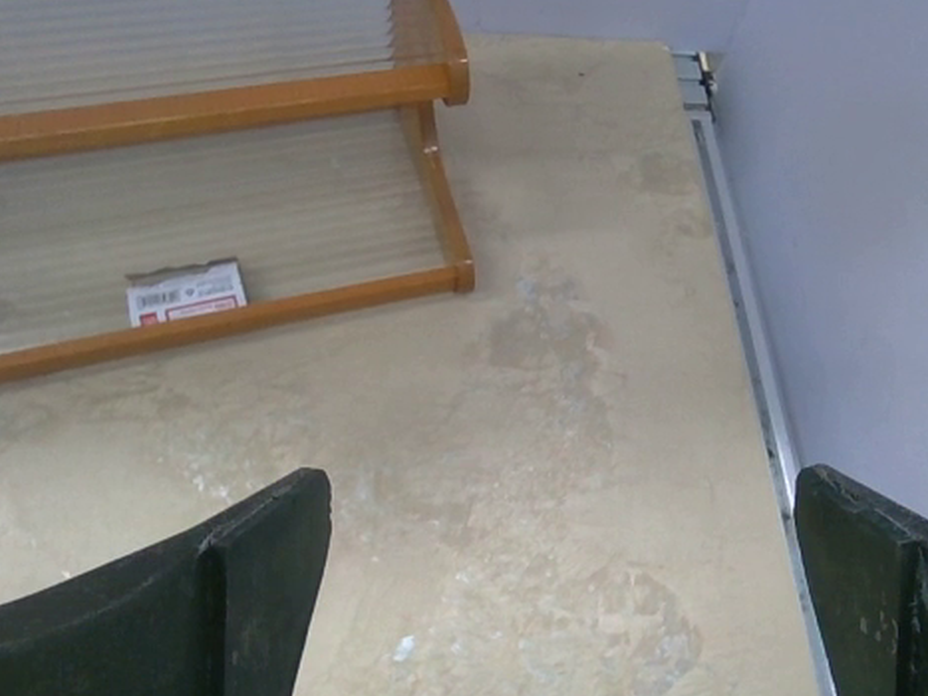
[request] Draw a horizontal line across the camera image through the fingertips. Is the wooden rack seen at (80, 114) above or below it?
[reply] Above.
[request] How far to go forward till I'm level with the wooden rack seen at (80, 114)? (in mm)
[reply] Approximately 261mm.
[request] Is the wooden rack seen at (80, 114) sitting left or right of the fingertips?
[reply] Left.
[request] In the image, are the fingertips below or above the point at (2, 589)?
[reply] Above.
